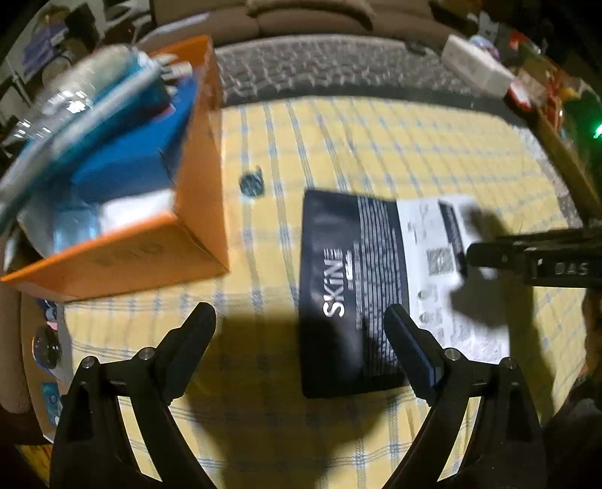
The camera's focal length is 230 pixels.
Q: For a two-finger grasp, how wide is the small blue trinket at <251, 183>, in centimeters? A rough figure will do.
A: 2 cm
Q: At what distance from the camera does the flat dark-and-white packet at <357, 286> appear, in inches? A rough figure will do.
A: 6 in
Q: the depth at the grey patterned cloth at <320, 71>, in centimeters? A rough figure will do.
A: 30 cm
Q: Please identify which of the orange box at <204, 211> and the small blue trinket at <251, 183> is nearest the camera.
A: the orange box
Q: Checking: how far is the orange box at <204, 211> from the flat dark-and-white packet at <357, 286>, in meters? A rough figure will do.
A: 0.12 m
